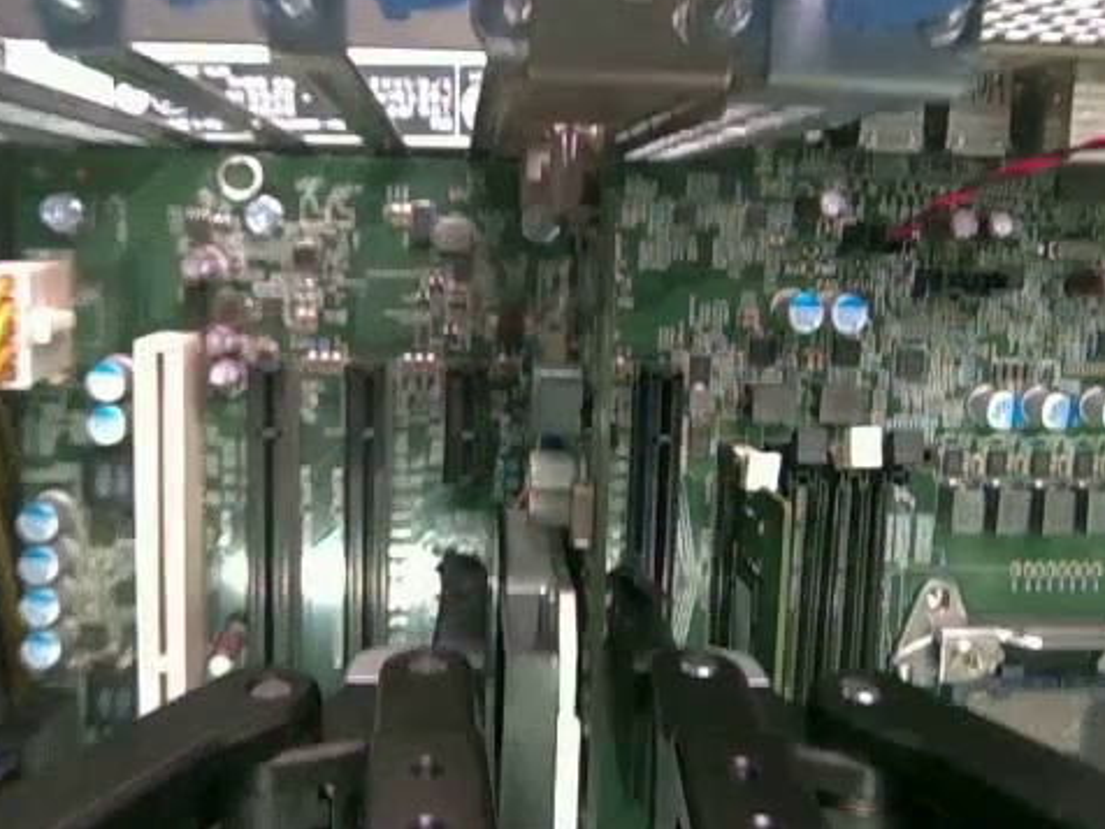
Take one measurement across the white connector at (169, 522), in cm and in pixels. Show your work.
Physical size ≈ 1.4 cm
Opposite edges: (136, 523), (203, 522)
Apparent size = √((203 − 136)² + (523 − 522)²) = 67 px
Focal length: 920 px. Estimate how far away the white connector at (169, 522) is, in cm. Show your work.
Depth = focal length × physical size / apparent size = 920 × 1.4 / 67 = 19.2 cm
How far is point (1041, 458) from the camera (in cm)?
20.4
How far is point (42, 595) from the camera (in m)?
0.19
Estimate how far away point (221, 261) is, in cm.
19.1
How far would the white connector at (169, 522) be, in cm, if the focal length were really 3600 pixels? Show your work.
Depth = focal length × physical size / apparent size = 3600 × 1.4 / 67 = 75.2 cm
